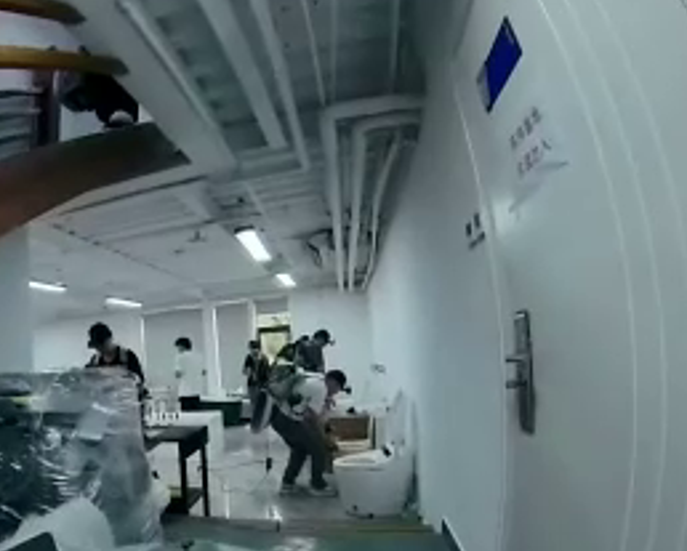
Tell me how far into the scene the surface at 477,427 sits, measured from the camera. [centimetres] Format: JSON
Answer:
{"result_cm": 166.4}
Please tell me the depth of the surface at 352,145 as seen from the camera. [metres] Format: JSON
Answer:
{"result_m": 2.467}
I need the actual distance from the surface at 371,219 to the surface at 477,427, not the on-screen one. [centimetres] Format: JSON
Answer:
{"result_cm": 248.4}
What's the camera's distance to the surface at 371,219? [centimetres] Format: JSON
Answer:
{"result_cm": 387.1}
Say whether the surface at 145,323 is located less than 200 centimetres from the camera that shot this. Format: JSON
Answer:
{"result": false}
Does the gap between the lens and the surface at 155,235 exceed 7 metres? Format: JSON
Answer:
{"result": false}
